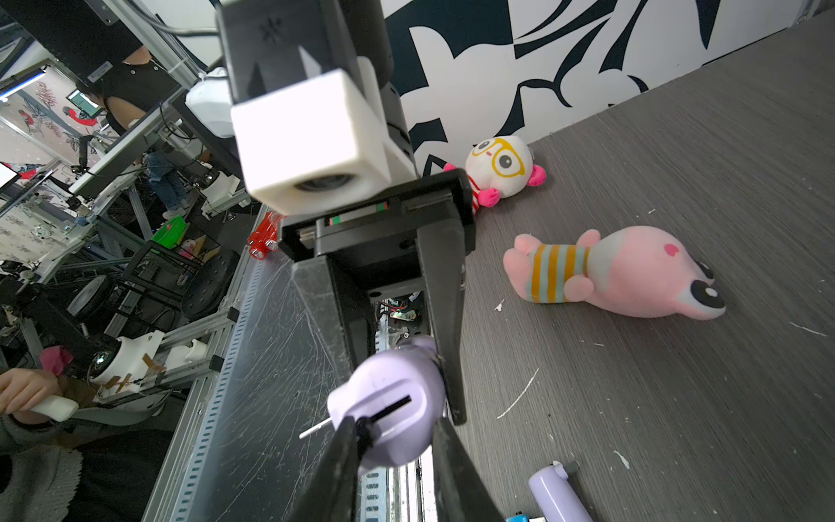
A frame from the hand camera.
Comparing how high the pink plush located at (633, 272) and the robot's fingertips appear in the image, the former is higher.
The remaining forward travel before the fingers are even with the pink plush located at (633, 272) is 206 millimetres.
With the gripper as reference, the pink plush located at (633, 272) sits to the right.
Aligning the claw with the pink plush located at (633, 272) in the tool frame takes 238 millimetres to the right and 56 millimetres down.
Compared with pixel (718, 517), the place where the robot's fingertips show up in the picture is higher.
